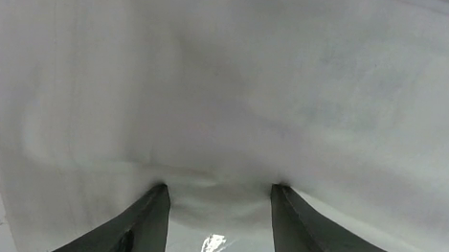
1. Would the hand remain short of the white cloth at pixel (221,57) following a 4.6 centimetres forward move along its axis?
No.
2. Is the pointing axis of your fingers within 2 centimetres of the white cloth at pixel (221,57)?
No.
